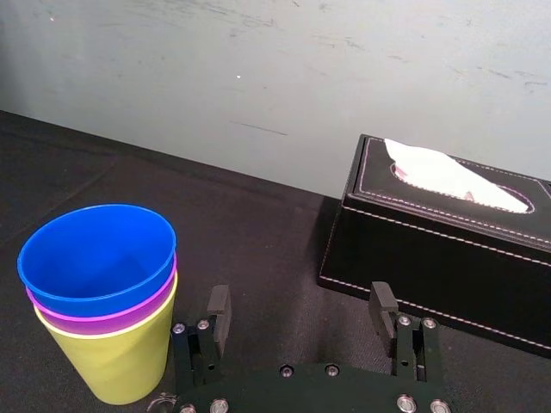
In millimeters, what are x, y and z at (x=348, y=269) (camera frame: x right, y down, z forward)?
(56, 47, 274)

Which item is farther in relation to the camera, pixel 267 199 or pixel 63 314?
pixel 267 199

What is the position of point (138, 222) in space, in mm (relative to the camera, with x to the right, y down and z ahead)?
(-75, 6, 181)

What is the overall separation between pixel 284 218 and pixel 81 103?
643 mm

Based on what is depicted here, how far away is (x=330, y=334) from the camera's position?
10.07 inches

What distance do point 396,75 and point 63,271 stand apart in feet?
1.789

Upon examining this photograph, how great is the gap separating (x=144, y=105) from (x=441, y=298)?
2.204 ft

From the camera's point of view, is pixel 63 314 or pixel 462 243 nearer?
pixel 63 314

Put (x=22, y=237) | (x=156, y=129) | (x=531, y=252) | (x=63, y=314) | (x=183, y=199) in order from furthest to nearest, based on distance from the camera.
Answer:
(x=156, y=129), (x=183, y=199), (x=22, y=237), (x=531, y=252), (x=63, y=314)

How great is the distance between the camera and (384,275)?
26.6cm

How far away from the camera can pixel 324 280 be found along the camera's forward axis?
288 mm

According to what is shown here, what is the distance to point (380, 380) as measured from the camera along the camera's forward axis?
11.7cm

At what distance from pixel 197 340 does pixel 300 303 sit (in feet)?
0.441

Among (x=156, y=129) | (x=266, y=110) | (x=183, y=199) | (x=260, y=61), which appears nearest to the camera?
(x=183, y=199)

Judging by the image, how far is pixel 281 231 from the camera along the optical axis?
1.135 feet

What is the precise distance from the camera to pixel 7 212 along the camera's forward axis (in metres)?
0.309

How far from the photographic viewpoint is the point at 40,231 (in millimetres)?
150

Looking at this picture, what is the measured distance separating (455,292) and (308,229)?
0.489ft

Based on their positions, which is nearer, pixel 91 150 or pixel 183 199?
pixel 183 199

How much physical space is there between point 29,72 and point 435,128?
0.852 metres

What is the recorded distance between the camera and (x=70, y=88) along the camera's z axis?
73.7cm

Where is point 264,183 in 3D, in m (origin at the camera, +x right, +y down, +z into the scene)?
(-0.017, -0.034, 0.414)

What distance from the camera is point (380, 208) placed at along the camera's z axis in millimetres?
235
